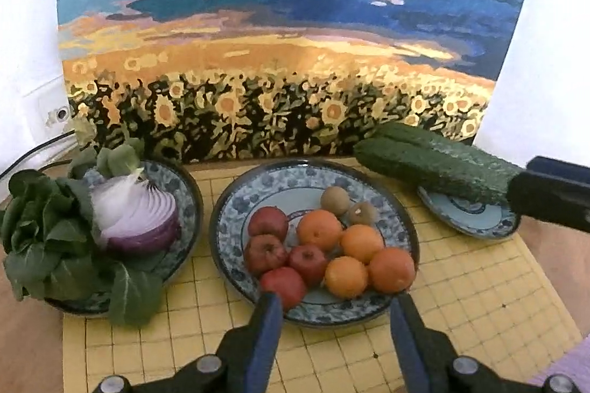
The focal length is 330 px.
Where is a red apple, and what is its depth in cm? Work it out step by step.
Location: (265, 253)
Edge pixels: (244, 260), (283, 245)
Apparent size = √((283 - 244)² + (260 - 245)²) = 42 px
Real size ≈ 3.0 cm
Distance from the camera = focal length × real size / apparent size = 330 × 3.0 / 42 = 23.6 cm
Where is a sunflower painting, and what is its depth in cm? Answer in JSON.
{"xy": [250, 3], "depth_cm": 23.6}
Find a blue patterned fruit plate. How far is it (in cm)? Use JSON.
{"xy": [492, 222], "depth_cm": 34.8}
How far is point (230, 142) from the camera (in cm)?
32.6
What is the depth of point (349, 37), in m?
0.287
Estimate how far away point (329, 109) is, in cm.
33.7
